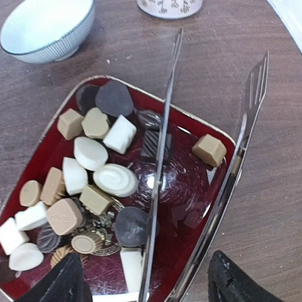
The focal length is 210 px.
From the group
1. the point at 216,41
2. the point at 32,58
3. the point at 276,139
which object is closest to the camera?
the point at 32,58

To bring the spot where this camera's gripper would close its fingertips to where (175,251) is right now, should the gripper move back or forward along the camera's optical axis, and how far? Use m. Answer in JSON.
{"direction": "forward", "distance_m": 0.074}

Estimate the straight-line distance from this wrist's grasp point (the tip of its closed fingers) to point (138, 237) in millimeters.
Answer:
62

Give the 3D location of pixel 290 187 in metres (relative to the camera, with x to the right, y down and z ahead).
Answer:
(0.138, 0.035, 0.177)

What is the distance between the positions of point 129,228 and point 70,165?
0.225ft

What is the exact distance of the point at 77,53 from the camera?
8.80 inches

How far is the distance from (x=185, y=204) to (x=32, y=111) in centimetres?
18.5

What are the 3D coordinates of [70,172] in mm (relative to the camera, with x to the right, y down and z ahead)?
(-64, 17, 160)

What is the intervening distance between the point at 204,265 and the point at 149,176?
9.4 cm

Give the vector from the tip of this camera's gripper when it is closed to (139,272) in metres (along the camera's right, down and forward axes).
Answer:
(-0.005, 0.040, 0.054)

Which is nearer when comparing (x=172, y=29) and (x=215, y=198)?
(x=215, y=198)

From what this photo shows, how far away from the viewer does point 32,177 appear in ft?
0.588

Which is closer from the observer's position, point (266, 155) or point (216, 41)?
point (266, 155)

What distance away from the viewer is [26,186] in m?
0.171

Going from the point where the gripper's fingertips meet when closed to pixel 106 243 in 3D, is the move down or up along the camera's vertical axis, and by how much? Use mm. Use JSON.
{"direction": "down", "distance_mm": 26}

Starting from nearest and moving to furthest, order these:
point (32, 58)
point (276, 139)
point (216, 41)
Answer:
point (32, 58) → point (276, 139) → point (216, 41)

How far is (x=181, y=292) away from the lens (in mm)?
157

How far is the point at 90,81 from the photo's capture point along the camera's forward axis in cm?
18.9

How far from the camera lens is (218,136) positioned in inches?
6.78

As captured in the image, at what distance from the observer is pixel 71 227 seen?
0.151 m

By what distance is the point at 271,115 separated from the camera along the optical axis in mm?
195

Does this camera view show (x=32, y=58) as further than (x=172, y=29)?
No

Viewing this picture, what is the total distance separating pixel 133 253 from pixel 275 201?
136 millimetres

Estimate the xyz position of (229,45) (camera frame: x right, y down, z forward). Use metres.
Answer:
(0.093, -0.124, 0.219)

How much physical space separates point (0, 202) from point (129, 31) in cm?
24.4

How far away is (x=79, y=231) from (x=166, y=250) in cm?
7.7

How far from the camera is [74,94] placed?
187 millimetres
